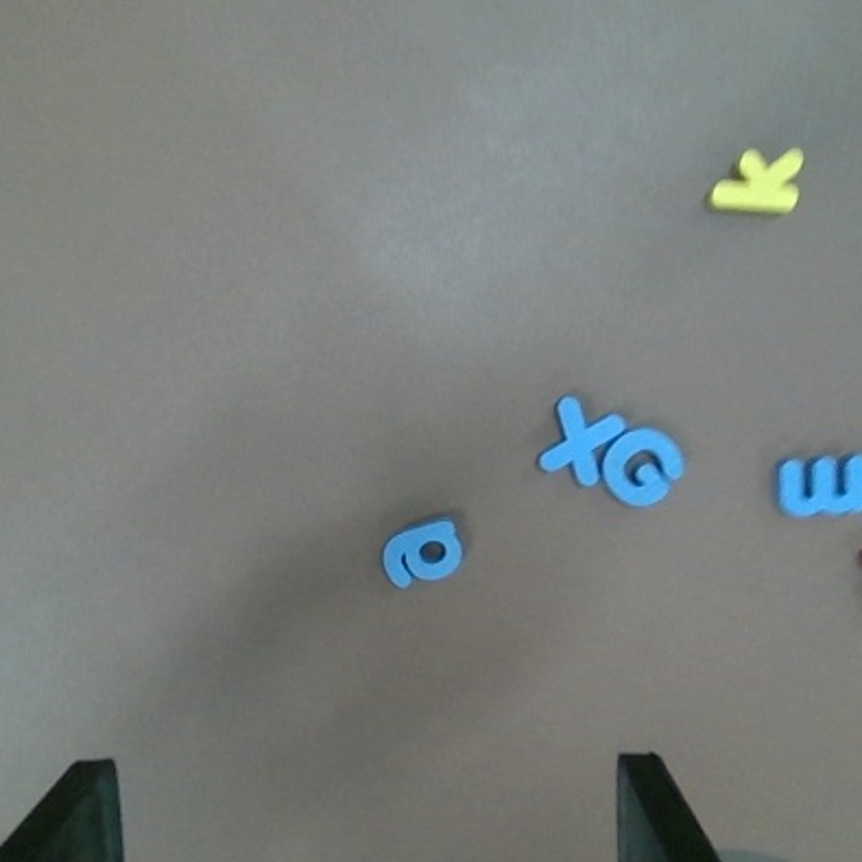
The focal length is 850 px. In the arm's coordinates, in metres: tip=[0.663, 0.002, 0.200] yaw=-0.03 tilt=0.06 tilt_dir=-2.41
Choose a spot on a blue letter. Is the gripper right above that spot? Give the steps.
Blue letter: at (404, 561)
Going straight down, the gripper lands at: (414, 534)
Error right in the image ≈ -0.005 m
Error up in the image ≈ -0.013 m
Image right, in the arm's axes = (cos(yaw), sin(yaw)) = (cos(-0.03), sin(-0.03)) = (1.000, -0.030)
Image up, in the arm's axes = (-sin(yaw), cos(yaw)) = (0.030, 1.000)
Move = error right × image right + error up × image up = -0.005 × (1.000, -0.030) + (-0.013) × (0.030, 1.000) = (-0.005, -0.013) m
New position = tip + move = (0.663, 0.002) + (-0.005, -0.013) = (0.658, -0.011) m
Distance to move = √((-0.005)² + (-0.013)²) = 0.014 m
Lined up (within 0.02 m)? 0.014 < 0.02, so yes
